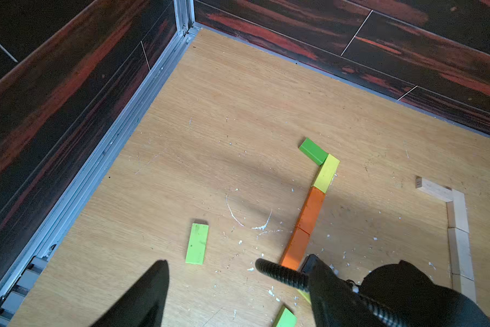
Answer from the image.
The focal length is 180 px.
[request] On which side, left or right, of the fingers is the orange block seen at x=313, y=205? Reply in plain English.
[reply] Easy: right.
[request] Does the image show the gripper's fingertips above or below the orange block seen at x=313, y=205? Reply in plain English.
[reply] In the image, the gripper's fingertips are below the orange block seen at x=313, y=205.
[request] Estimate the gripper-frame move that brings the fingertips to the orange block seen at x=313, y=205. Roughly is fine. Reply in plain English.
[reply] The hand-frame displacement from the fingertips to the orange block seen at x=313, y=205 is 16 cm to the right, 15 cm down and 24 cm forward.
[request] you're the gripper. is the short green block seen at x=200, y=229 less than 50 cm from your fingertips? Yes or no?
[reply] yes
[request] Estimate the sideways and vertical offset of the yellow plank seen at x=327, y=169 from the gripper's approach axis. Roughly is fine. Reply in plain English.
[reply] The in-plane displacement from the gripper axis to the yellow plank seen at x=327, y=169 amounts to 21 cm to the right and 10 cm down.
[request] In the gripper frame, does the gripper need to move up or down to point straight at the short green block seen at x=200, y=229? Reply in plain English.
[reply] Move the gripper down.
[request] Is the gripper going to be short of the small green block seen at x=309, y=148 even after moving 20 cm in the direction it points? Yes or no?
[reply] yes
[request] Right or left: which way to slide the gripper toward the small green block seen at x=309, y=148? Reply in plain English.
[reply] Right, I think.
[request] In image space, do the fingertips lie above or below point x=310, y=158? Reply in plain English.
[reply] In the picture, the fingertips are below point x=310, y=158.
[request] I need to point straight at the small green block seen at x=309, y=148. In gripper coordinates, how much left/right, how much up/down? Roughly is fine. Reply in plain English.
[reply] Shift 17 cm to the right and 7 cm down.
